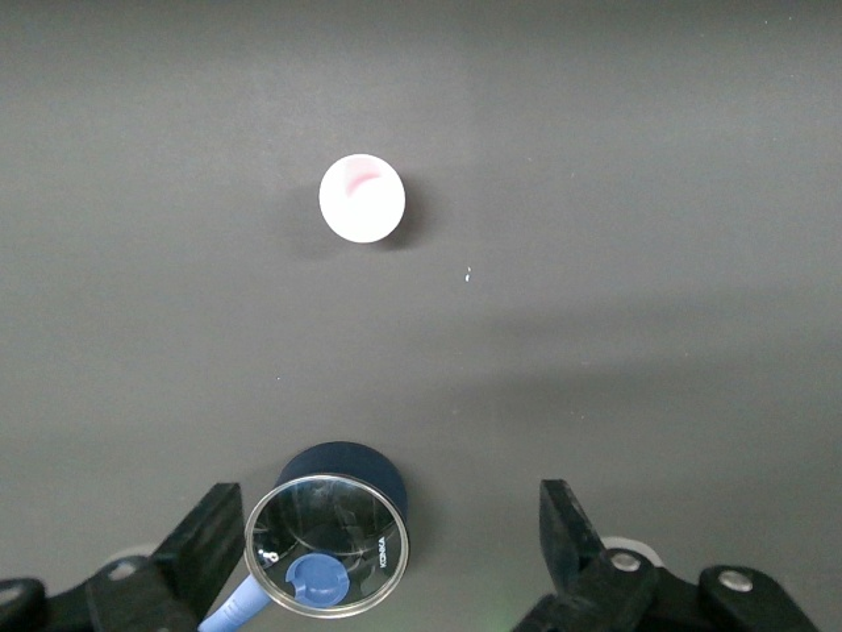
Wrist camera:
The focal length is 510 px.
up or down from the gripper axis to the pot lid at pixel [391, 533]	Down
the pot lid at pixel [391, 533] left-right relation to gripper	Left
